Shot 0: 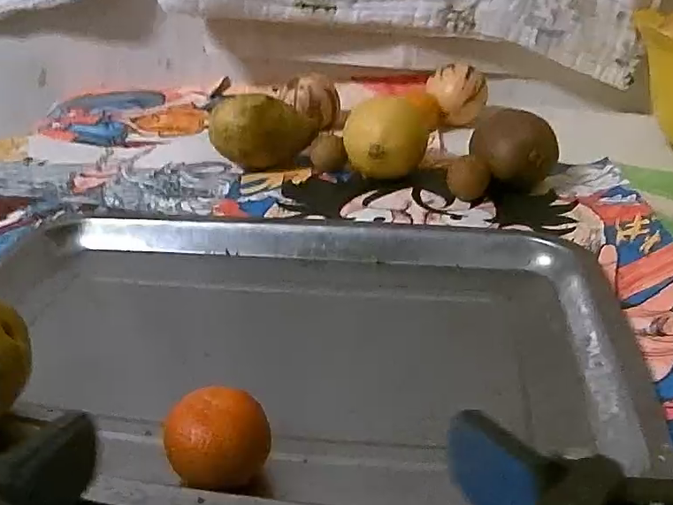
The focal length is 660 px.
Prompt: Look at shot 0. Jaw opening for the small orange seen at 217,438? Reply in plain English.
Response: About 3.4 cm.

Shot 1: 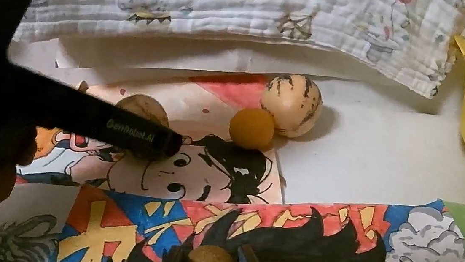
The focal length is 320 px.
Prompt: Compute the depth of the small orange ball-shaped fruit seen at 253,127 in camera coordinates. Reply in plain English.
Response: It's roughly 23.7 cm from the lens.

